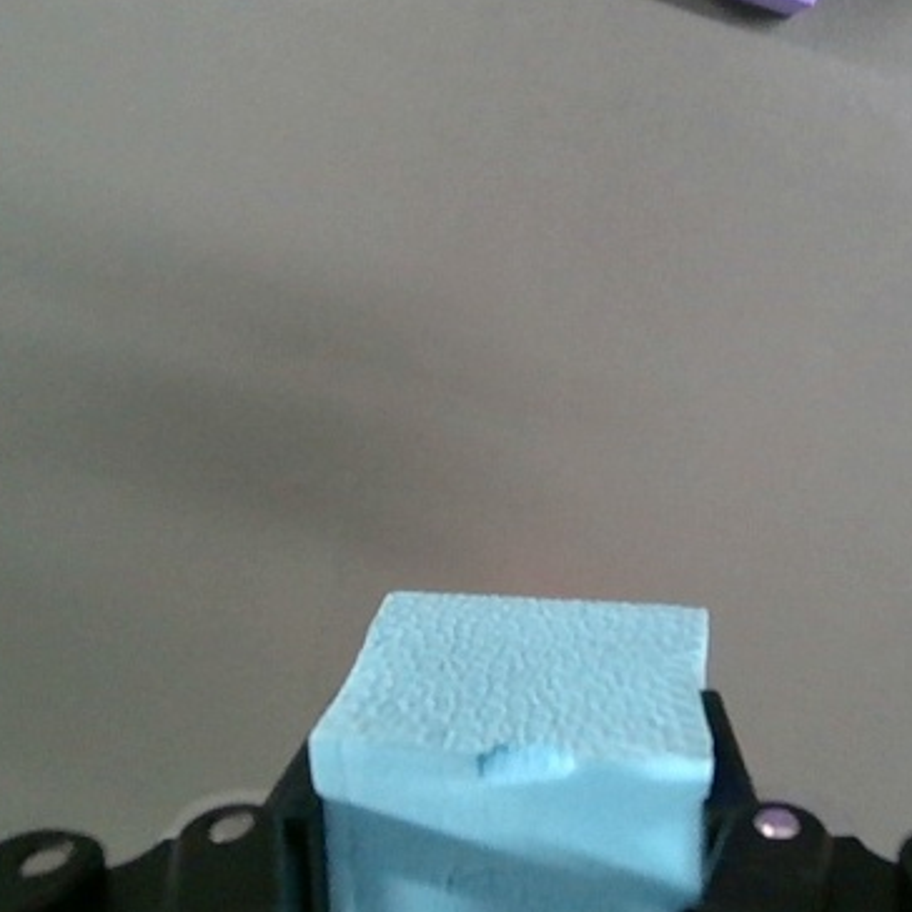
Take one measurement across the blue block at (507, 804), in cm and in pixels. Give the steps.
Real size ≈ 4.9 cm
Endpoints: (327, 799), (700, 810)
Size in the image = √((700 − 327)² + (810 − 799)²) = 373 px
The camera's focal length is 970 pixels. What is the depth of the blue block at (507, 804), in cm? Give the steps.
Distance = focal length × real size ÷ size in the image = 970 × 4.9 ÷ 373 = 12.7 cm
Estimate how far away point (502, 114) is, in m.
0.475
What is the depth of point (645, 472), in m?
0.523
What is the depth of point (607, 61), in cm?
46.5
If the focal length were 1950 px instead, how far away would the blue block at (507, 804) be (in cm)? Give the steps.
Distance = focal length × real size ÷ size in the image = 1950 × 4.9 ÷ 373 = 25.6 cm
